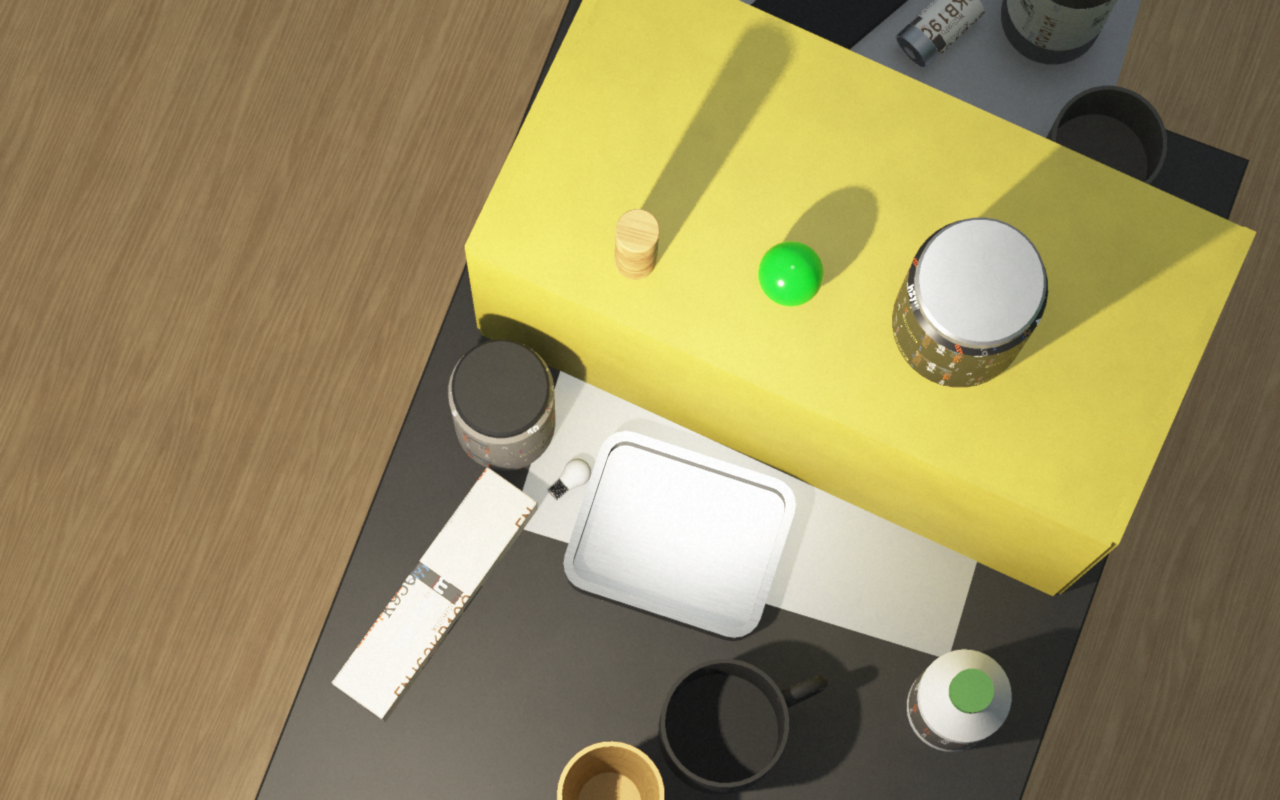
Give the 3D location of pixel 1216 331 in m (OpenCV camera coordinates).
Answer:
(0.555, -0.066, 3.428)

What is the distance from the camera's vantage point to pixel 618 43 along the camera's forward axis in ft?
7.719

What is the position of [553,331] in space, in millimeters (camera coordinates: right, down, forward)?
(-60, -47, 2461)

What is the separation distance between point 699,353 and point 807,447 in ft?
0.541

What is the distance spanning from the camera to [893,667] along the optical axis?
257.3 cm

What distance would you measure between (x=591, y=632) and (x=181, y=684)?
882 millimetres

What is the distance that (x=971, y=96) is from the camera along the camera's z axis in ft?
8.675

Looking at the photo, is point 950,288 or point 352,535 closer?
point 950,288

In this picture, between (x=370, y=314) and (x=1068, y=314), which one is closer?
(x=1068, y=314)

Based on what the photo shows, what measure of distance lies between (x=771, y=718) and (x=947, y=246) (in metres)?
0.501

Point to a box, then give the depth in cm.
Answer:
(435, 594), 253.7 cm

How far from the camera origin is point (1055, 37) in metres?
2.577

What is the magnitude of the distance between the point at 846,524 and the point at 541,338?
26.9 centimetres

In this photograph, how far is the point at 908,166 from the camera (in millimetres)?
2342

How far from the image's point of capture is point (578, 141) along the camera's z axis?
2.341m

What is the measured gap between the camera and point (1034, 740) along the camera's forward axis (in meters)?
2.566

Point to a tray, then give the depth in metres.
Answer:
[679,536], 2.583 metres

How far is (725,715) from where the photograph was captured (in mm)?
2561

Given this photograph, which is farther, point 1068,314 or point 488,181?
point 488,181
